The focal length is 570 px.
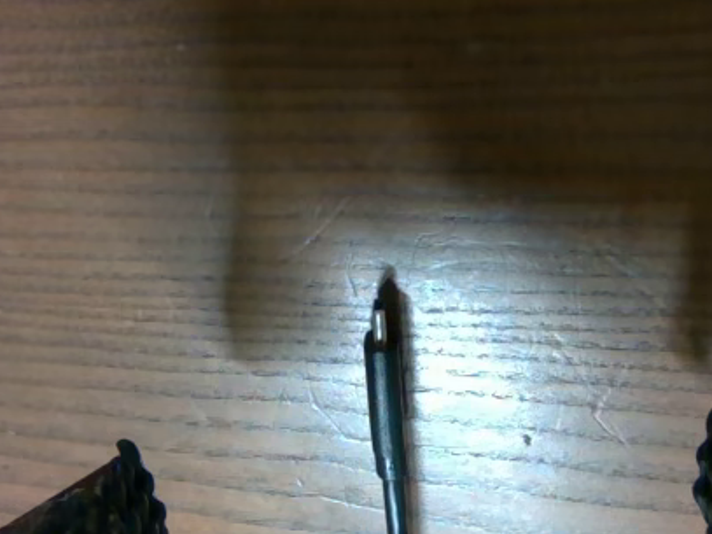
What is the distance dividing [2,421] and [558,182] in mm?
138

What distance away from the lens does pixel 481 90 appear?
0.093 metres

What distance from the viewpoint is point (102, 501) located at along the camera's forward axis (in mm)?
85

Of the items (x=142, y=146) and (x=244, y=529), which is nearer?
(x=142, y=146)

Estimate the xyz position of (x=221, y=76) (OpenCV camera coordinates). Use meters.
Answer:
(-0.023, -0.033, 0.101)

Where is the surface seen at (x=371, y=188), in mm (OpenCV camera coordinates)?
(3, -14, 103)

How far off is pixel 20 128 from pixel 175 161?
0.100 feet

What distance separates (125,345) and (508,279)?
0.083 meters

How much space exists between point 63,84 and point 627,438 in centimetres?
12.8

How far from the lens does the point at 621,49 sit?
87 millimetres

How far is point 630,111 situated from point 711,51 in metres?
0.014

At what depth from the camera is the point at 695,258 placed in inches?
3.77

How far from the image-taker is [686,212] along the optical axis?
0.093 meters

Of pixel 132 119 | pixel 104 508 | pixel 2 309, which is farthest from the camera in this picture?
pixel 2 309

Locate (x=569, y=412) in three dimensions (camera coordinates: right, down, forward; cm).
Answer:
(4.4, 3.0, 11.2)

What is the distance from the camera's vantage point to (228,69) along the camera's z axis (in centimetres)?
10.1

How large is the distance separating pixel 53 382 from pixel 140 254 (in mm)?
42

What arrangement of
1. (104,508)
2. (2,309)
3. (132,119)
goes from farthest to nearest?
(2,309), (132,119), (104,508)

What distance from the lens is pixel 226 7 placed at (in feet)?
0.318

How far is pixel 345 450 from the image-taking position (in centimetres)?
12.6

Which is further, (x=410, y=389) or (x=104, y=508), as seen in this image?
(x=410, y=389)

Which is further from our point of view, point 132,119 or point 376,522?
point 376,522

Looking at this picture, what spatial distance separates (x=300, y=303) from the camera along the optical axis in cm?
11.5
